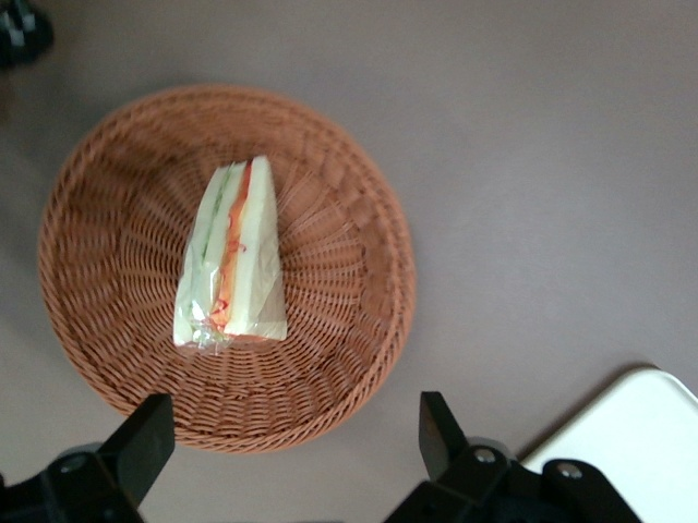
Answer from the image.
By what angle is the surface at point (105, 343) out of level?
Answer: 59°
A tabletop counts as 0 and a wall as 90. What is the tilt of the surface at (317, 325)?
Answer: 11°
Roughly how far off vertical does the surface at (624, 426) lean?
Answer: 90°
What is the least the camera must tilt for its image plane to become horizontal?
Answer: 11°
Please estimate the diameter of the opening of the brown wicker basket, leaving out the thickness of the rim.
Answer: 0.28 metres
